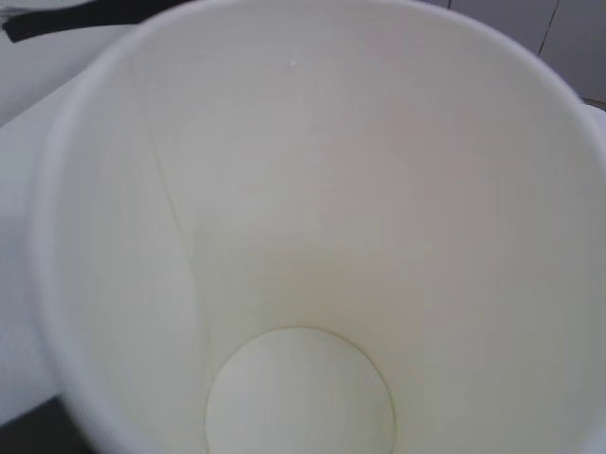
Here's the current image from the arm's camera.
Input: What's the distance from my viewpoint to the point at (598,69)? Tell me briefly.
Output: About 195.4 centimeters.
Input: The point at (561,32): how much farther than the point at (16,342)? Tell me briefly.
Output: 166.5 centimeters, approximately.
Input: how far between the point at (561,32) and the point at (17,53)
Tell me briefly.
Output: Roughly 209.8 centimeters in a straight line.
